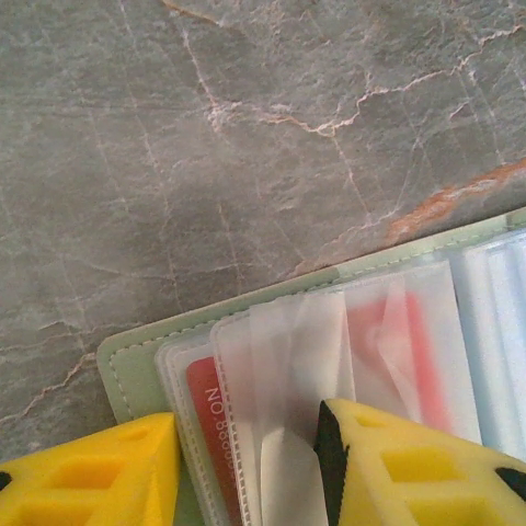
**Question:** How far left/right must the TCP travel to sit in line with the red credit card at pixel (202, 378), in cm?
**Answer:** left 1.1 cm

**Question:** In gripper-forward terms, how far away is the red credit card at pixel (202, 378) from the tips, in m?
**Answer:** 0.006 m

